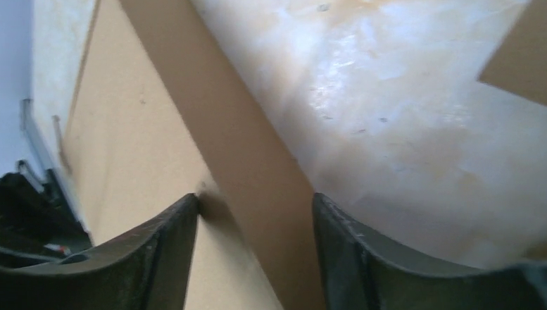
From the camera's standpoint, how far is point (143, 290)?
0.246 feet

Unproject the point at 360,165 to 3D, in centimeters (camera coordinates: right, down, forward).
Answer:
(4.4, 0.6, 15.4)

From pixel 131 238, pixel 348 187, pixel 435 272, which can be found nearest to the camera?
pixel 435 272

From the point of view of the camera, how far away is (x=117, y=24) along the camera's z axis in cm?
17.9

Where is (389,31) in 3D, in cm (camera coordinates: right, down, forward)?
(5.2, -5.5, 13.7)

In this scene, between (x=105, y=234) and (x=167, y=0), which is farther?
(x=105, y=234)

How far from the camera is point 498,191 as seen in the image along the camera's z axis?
119 mm

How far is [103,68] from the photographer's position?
0.200 meters

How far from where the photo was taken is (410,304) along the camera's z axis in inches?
2.09

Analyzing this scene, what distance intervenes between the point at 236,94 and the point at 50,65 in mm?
460

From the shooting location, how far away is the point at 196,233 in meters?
0.137

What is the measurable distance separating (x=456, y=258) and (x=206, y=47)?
7.12 inches

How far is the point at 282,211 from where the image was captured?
149 millimetres

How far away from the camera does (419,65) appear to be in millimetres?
131

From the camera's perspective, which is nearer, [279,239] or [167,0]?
[279,239]

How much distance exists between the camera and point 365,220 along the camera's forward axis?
0.156 meters

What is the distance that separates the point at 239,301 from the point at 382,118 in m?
0.107

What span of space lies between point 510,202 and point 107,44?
8.99 inches

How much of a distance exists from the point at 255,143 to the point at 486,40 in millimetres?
111

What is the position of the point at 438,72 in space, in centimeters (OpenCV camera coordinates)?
(6.8, -3.4, 12.7)

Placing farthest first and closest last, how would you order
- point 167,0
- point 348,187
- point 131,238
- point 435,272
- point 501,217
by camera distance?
point 167,0, point 348,187, point 501,217, point 131,238, point 435,272

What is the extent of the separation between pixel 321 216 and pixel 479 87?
7.9 cm

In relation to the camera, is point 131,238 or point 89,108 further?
point 89,108
